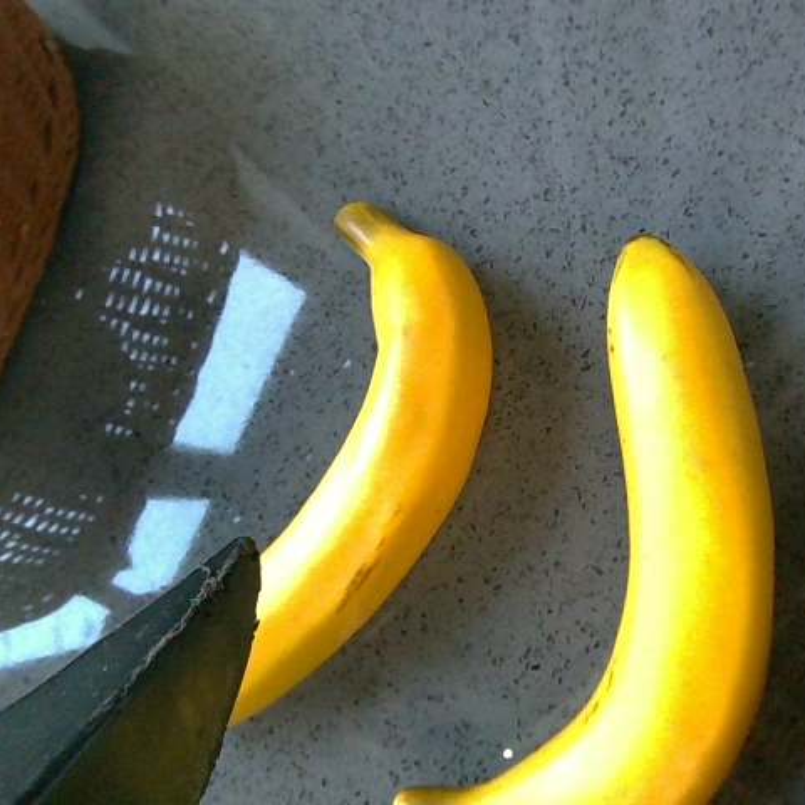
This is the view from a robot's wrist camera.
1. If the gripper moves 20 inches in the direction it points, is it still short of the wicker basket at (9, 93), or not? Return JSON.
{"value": false}
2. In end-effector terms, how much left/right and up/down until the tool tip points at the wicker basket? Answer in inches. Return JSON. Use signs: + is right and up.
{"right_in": -6.8, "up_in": 2.0}
